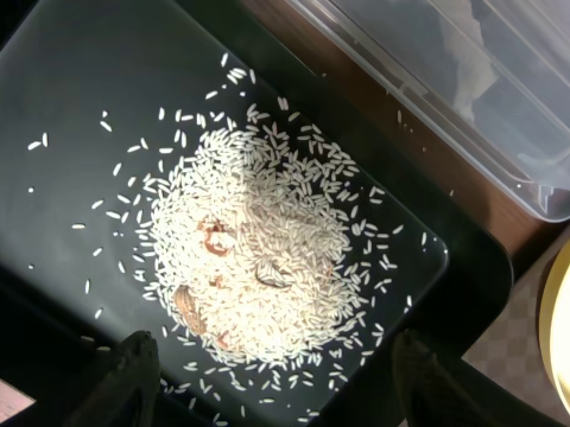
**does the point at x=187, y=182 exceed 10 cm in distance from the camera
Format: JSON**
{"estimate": true}

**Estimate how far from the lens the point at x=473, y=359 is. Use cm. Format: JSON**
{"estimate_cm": 23.5}

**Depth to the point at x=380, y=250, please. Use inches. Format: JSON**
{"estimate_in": 8.5}

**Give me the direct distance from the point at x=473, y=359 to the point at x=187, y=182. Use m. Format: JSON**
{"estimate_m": 0.199}

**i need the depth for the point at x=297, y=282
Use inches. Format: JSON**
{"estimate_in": 8.2}

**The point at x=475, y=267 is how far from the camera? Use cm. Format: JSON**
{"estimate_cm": 20.6}

